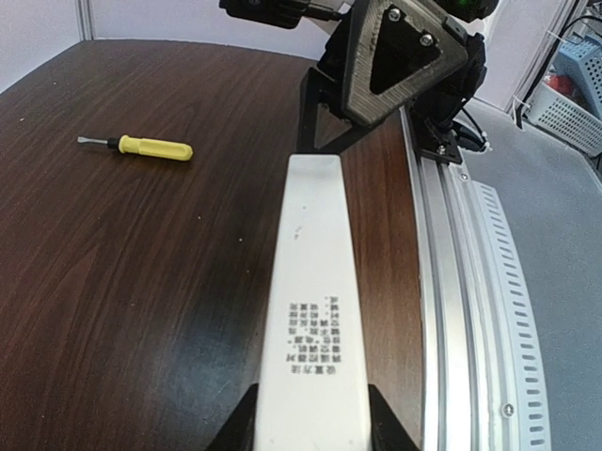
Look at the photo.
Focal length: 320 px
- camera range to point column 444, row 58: 13.4 centimetres
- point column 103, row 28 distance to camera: 52.9 centimetres
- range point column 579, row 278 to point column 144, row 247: 47.9 centimetres
